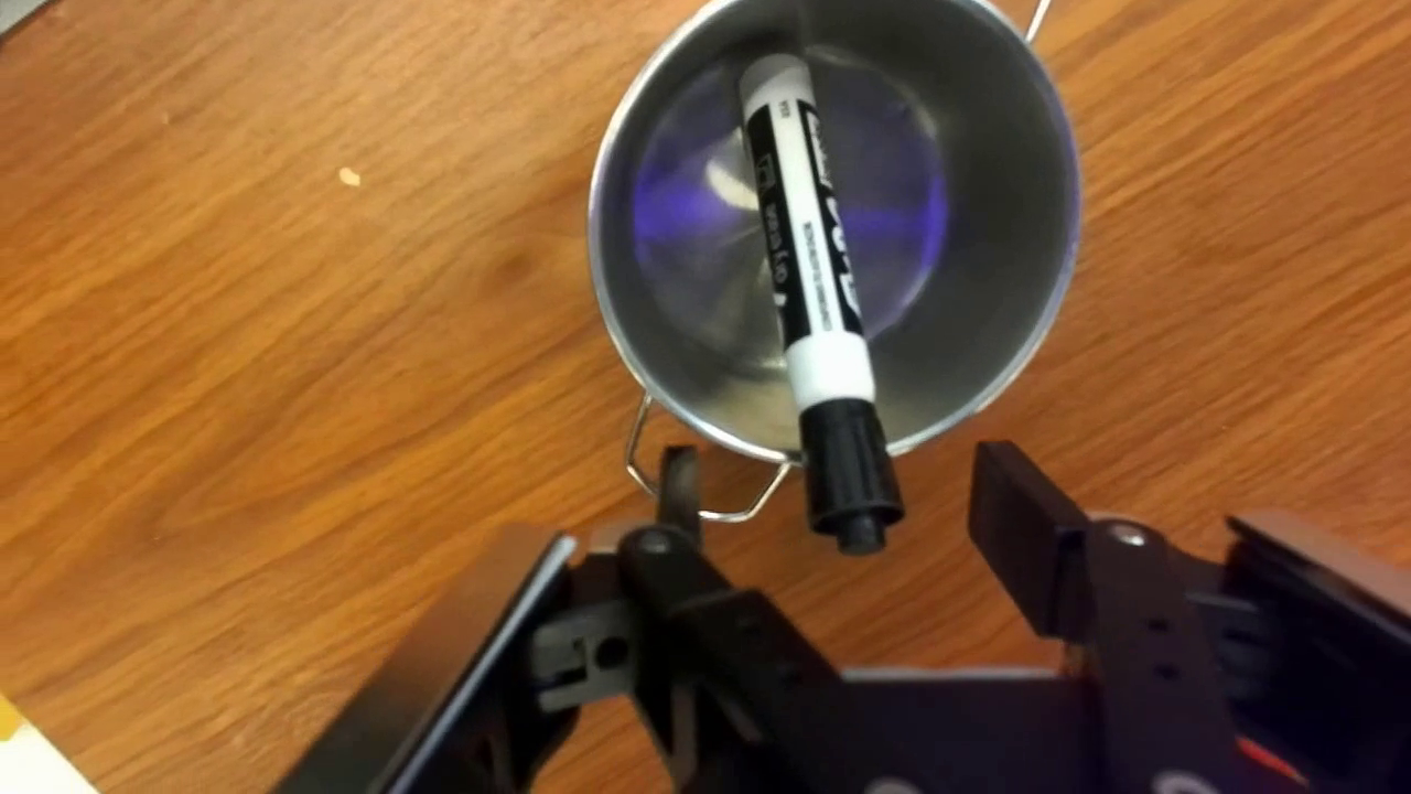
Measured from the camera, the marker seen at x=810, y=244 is 16.7 centimetres away.
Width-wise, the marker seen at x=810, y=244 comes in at 1.6 centimetres.
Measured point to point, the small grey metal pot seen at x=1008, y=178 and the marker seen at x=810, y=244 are 4.8 centimetres apart.
